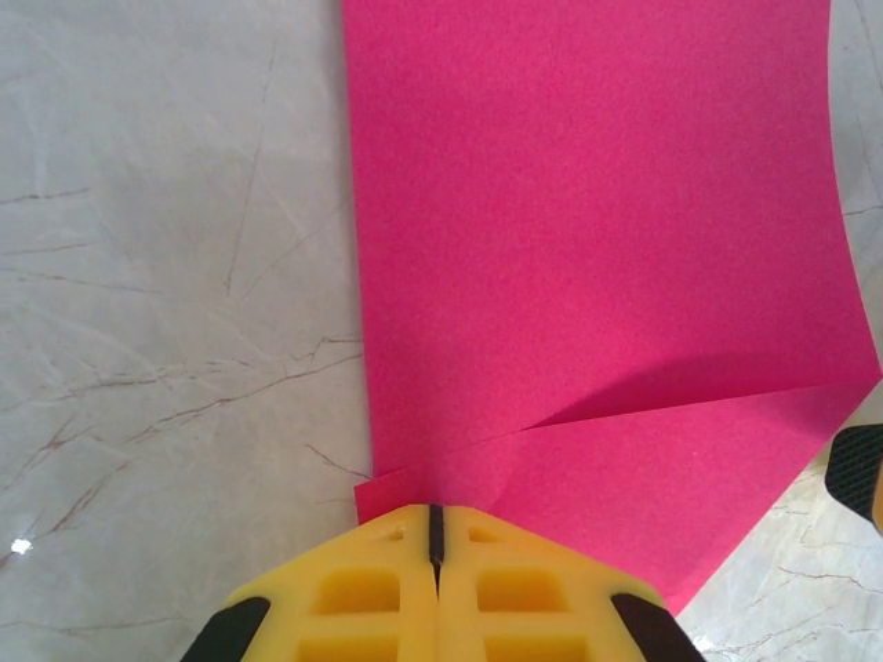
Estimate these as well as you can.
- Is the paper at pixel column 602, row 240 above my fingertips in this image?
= yes
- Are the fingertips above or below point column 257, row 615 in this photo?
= above
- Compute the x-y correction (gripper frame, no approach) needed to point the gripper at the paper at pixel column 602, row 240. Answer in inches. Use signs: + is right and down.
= (+1.1, -1.8)
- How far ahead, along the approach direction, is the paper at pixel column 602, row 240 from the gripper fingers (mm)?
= 25
